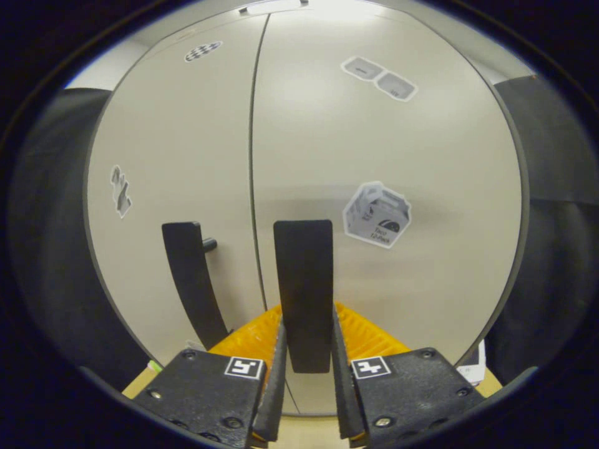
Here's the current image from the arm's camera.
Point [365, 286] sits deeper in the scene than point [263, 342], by 48 millimetres.
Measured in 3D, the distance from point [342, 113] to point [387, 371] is 166 millimetres.
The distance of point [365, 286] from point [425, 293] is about 56 millimetres.
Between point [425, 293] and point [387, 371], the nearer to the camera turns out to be point [387, 371].
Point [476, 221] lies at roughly 118 millimetres from the camera.
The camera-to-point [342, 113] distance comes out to 120 millimetres.
